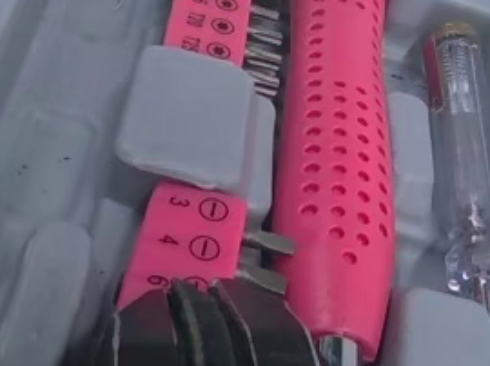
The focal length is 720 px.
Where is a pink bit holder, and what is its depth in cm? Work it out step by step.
Pixel: (189, 256)
Edges: (136, 242), (239, 265)
Span in the image = √((239 - 136)² + (265 - 242)²) = 106 px
True span ≈ 1.6 cm
Depth = focal length × true span / span in the image = 720 × 1.6 / 106 = 10.9 cm
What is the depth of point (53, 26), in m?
0.142
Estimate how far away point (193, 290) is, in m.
0.090
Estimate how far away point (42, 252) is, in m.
0.107
